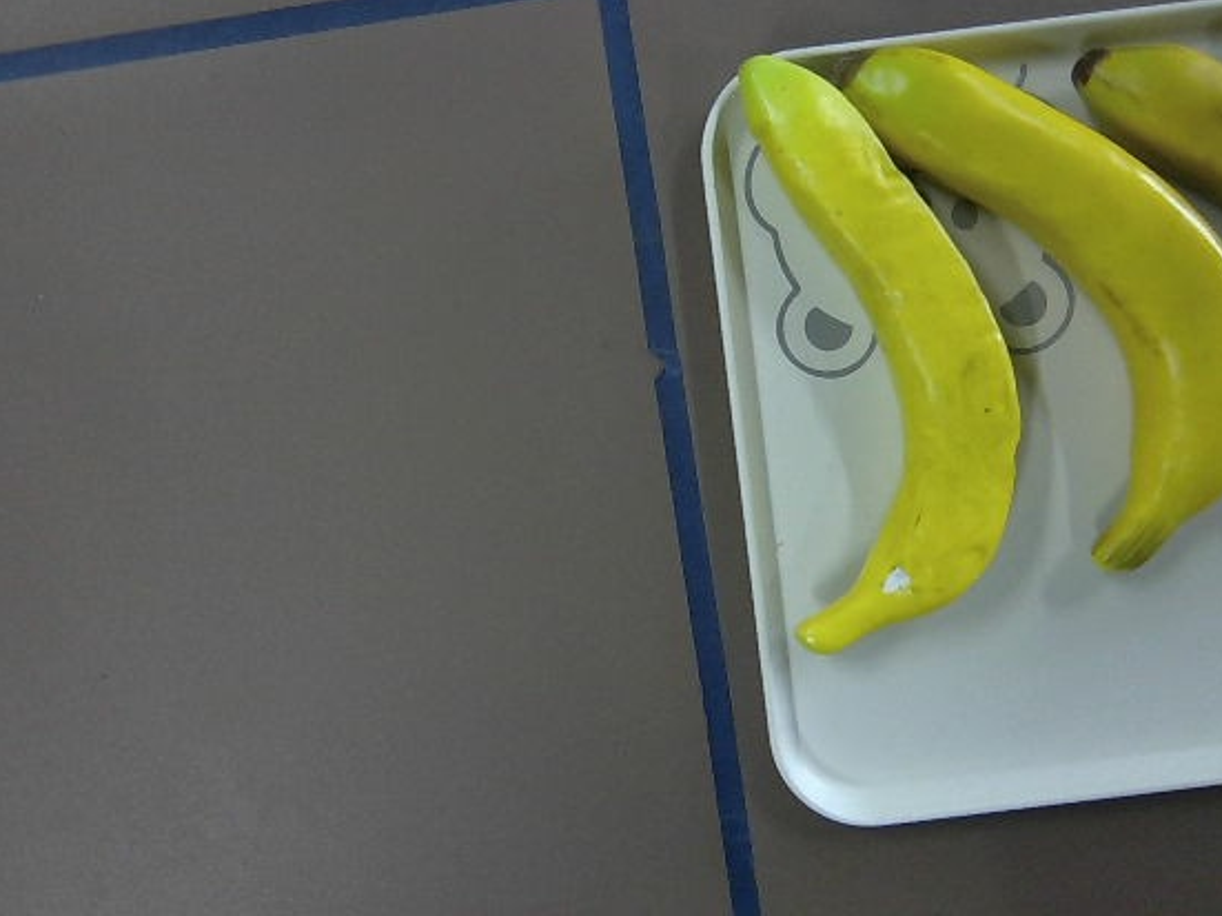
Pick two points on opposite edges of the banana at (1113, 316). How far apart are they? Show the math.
Real size ~ 15.8 cm
Opposite edges: (982, 70), (1212, 500)
Size in the image = sqrt((1212 - 982)**2 + (500 - 70)**2) = 488 px
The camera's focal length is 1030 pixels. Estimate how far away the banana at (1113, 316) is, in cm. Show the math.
Distance from the camera = focal length * real size / size in the image = 1030 * 15.8 / 488 = 33.3 cm
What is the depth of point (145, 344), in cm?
36.3
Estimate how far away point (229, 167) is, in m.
0.359
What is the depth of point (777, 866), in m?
0.369
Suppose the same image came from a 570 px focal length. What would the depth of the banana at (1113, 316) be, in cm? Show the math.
Distance from the camera = focal length * real size / size in the image = 570 * 15.8 / 488 = 18.5 cm
